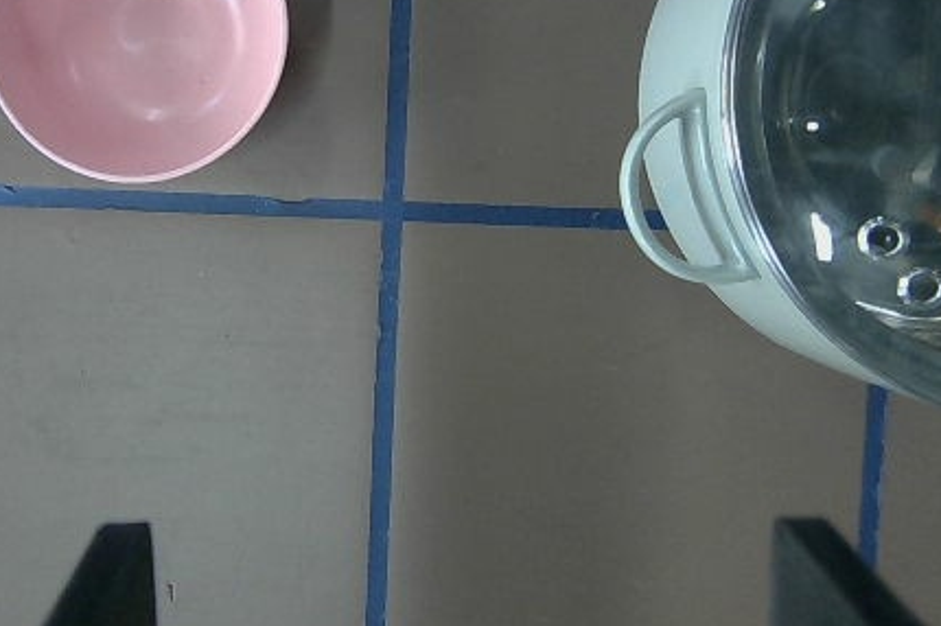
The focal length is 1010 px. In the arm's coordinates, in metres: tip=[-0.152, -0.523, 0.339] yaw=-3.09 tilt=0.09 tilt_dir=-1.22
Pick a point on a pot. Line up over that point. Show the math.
Pot: at (850, 145)
Where the gripper would land: (422, 284)
Offset right in the picture ≈ 0.187 m
Offset up in the picture ≈ 0.066 m
Picture right, in the arm's axes = (cos(yaw), sin(yaw)) = (cos(-3.09), sin(-3.09)) = (-0.999, -0.052)
Picture up, in the arm's axes = (-sin(yaw), cos(yaw)) = (0.052, -0.999)
Move = offset right · picture right + offset up · picture up = 0.187 · (-0.999, -0.052) + 0.066 · (0.052, -0.999) = (-0.183, -0.076) m
New position = tip + move = (-0.152, -0.523) + (-0.183, -0.076) = (-0.335, -0.599) m
Distance to move = √((-0.183)² + (-0.076)²) = 0.198 m
Lined up before moving (within 0.02 m)? 0.198 ≥ 0.02, so no
